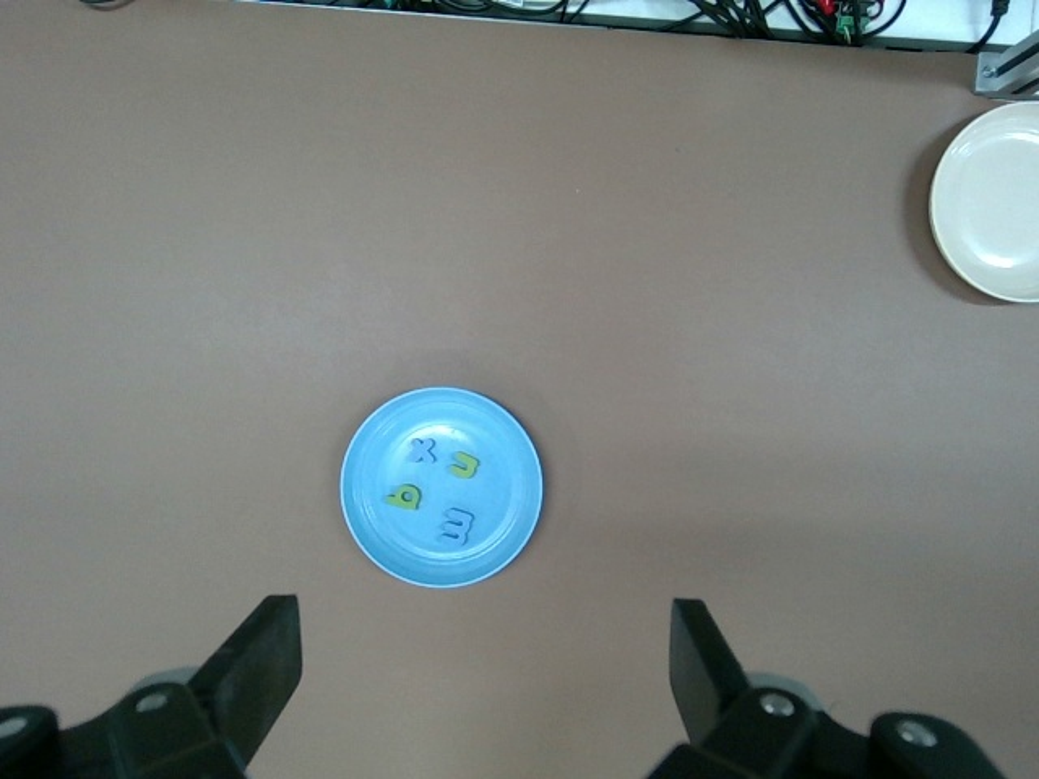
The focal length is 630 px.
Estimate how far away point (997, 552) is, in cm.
65.6
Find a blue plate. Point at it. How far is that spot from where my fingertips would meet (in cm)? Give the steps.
Where the fingertips would meet: at (485, 634), depth ~ 16.4 cm
Blue plate: at (442, 469), depth ~ 64.0 cm
Ahead = object depth - fingertip depth = 64.0 - 16.4 = 47.6 cm
Right of the fingertips ~ -7.3 cm
Down from the fingertips ~ 1.2 cm
Total distance = sqrt(ahead**2 + right**2 + down**2) = sqrt(47.6**2 + (-7.3)**2 + 1.2**2) = 48.2 cm
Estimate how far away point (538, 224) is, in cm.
64.3
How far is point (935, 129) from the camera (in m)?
0.648
